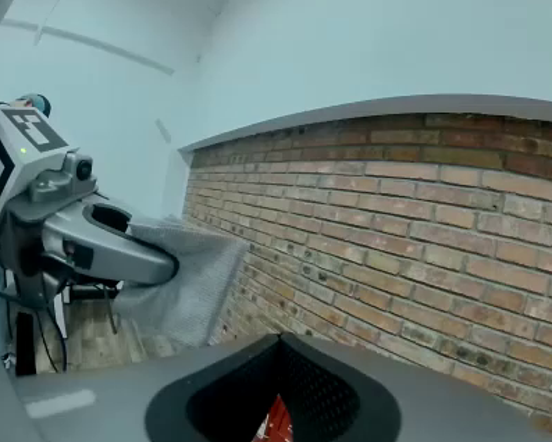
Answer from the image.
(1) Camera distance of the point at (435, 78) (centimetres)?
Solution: It's 41.8 cm away.
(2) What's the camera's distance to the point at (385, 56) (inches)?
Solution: About 20.7 in.
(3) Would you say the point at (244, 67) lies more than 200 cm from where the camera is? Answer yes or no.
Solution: No
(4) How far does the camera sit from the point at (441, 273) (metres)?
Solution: The point at (441, 273) sits about 0.482 m away.
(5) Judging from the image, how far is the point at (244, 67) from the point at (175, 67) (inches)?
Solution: It comes to 44.1 in.
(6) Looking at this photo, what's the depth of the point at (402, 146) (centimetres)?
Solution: Roughly 60.8 cm.
